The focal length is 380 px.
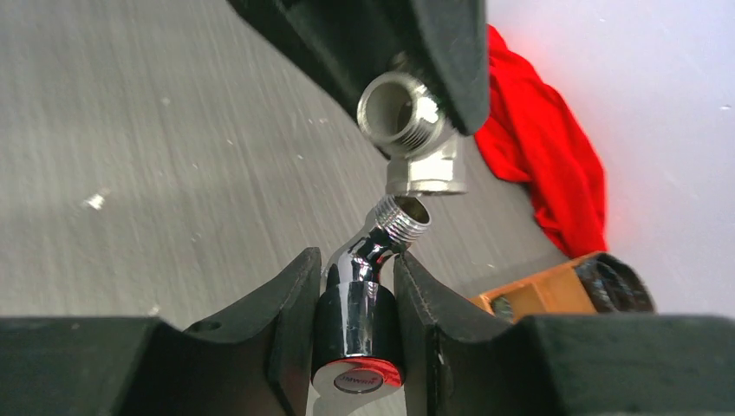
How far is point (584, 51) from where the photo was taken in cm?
54.6

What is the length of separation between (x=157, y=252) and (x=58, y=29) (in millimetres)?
234

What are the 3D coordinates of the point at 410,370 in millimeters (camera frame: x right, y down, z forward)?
(8, 26, 61)

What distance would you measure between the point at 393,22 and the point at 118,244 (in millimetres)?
279

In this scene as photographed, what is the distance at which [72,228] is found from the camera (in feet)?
0.893

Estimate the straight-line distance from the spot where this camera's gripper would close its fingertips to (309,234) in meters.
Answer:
0.221

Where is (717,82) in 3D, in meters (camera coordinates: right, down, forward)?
(0.419, -0.154, 0.440)

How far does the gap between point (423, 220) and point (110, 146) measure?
1.001ft

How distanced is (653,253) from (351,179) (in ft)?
1.432

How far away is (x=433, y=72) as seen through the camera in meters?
0.094

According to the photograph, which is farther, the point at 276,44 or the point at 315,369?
the point at 276,44

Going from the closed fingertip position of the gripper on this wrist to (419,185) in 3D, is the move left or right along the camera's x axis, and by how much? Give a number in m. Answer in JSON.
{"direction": "right", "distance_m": 0.019}

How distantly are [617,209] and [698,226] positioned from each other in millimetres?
93

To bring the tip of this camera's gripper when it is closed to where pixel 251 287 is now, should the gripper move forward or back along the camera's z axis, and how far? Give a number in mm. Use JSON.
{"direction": "forward", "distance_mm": 166}

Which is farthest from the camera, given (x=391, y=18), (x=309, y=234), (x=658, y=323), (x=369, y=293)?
(x=309, y=234)

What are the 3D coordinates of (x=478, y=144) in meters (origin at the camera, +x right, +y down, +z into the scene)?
(0.176, -0.105, 0.573)

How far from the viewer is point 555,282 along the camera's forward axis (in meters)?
0.477

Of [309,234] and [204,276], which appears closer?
[204,276]

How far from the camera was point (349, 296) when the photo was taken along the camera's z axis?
11.2 cm

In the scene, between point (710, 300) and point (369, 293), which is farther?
point (710, 300)

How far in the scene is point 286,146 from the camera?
39.9 centimetres

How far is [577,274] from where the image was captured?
46.5 centimetres

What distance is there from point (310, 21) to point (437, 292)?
87 millimetres

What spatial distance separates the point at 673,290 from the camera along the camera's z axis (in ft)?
1.647

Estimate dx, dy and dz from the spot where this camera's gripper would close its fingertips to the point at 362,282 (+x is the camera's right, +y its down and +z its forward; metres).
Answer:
(0.003, 0.004, -0.034)

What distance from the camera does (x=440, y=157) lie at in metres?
0.108

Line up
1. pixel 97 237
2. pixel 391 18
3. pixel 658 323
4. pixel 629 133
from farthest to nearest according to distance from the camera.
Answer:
pixel 629 133 → pixel 97 237 → pixel 391 18 → pixel 658 323
